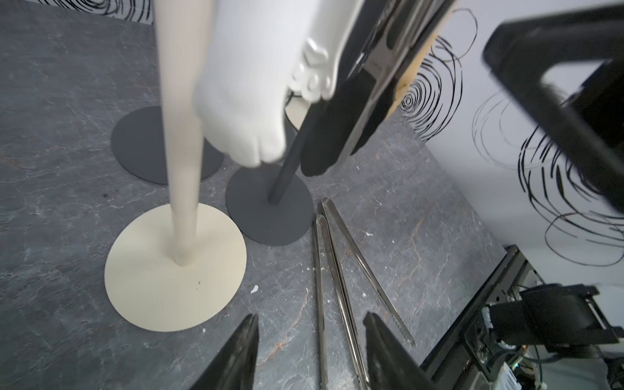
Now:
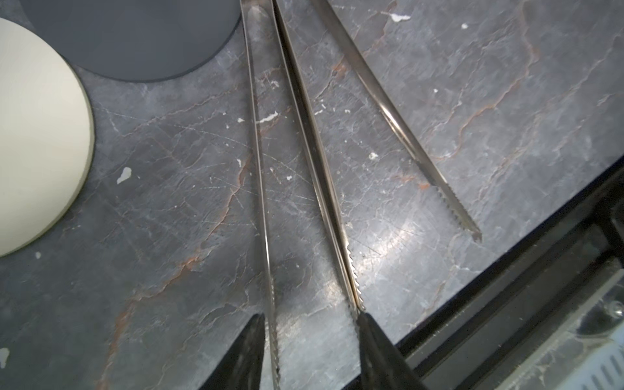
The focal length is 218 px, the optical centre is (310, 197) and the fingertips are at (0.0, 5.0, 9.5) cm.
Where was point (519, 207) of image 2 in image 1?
[428, 330]
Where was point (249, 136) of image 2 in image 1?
[311, 277]
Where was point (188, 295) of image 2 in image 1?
[278, 366]
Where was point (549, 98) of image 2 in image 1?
[429, 277]
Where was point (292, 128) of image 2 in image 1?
[329, 276]
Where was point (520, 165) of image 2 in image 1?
[425, 308]
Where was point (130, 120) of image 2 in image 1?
[260, 262]
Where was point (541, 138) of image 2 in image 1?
[430, 296]
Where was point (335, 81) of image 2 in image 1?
[346, 257]
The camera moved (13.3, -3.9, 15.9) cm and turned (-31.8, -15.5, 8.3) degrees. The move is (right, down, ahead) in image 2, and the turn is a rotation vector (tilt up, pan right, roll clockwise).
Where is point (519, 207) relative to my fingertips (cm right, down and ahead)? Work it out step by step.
Same point in image 1: (428, 330)
Lens distortion: small, but non-square pixels can throw off triangulation
Estimated depth ≈ 17.3 cm
Right of the camera = (x - centre x) · depth / focal length = (519 - 310) · 17.3 / 218 = 16.6 cm
Down from the camera = (y - centre y) · depth / focal length = (207 - 197) · 17.3 / 218 = 0.8 cm
From the fingertips = (right, down, depth) - fingertips = (16.6, 0.8, 17.3) - (0.0, 5.0, 9.5) = (16.6, -4.2, 7.8) cm
Between the fingers? no
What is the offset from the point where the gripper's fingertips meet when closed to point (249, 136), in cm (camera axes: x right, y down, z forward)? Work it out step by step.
Same point in image 1: (311, 277)
Lens distortion: small
Corrected for the turn = (311, 277) rotated by (31.8, 15.5, -8.3) degrees = (374, 147)
Parallax in x = 374 - 249 = 125 px
Pixels from centre = 374 - 310 = 64 px
Depth = (focal length · move right - pixels from centre · move ahead) / parallax = (218 · 13.3 - 64 · 15.9) / 125 = (2899.4 - 1017.6) / 125 = 1881.8 / 125 = 15.1 cm
Right of the camera ≈ -4.1 cm
Down from the camera ≈ -3.9 cm
From the fingertips = (right, down, depth) - fingertips = (-4.1, -3.9, 15.1) - (0.0, 5.0, 9.5) = (-4.1, -8.9, 5.6) cm
Between the fingers? no
